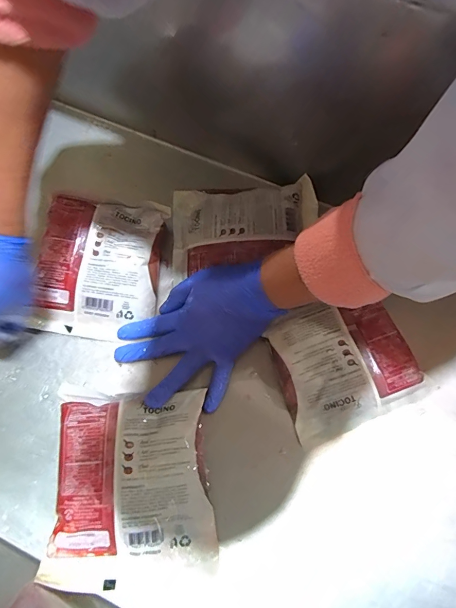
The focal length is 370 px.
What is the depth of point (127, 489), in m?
0.32
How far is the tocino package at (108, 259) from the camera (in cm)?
41.4
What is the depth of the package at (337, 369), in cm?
38.3
